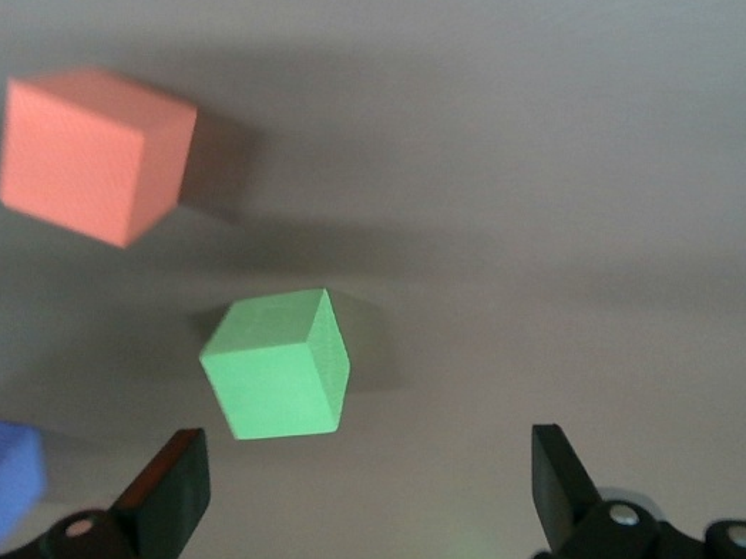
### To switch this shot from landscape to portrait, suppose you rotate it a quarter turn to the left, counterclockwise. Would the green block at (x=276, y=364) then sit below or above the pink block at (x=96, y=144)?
above

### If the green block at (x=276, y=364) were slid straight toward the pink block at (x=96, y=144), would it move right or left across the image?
left

